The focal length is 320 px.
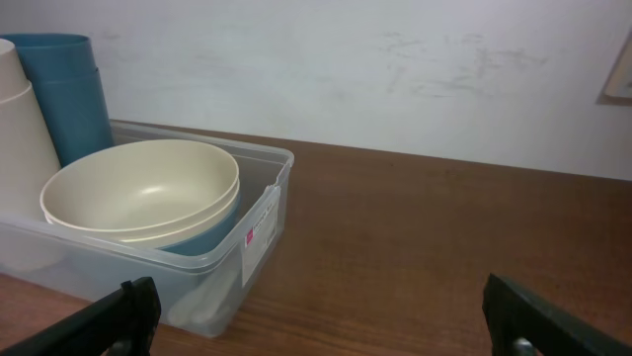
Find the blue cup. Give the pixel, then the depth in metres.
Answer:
(70, 89), 0.313 metres

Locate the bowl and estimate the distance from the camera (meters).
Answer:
[138, 189], 0.375 meters

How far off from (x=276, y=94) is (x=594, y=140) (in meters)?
0.567

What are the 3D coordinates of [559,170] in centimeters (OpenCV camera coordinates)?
(45.0, -1.1, 58.0)

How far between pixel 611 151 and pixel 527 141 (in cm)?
13.4

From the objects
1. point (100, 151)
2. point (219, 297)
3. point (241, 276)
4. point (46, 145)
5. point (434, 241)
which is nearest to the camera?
point (219, 297)

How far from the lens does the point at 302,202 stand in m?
0.452

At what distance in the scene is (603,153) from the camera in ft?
1.809

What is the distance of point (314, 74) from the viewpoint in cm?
58.8

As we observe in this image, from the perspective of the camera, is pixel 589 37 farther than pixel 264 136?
No

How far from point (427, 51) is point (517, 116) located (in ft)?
0.641

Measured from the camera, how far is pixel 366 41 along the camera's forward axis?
54.4cm

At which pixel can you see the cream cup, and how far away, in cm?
(20, 110), 25.8 cm

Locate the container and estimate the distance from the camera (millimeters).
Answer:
(260, 232), 283 millimeters

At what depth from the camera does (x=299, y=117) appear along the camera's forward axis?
632 mm

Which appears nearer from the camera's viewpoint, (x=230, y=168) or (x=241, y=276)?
(x=241, y=276)

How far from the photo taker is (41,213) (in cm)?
29.1

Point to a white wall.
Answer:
(395, 70)

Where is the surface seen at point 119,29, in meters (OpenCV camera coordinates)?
(-0.377, -0.287, 0.619)

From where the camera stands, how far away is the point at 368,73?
569mm

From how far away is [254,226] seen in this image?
260 mm

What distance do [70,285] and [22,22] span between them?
2.208 feet
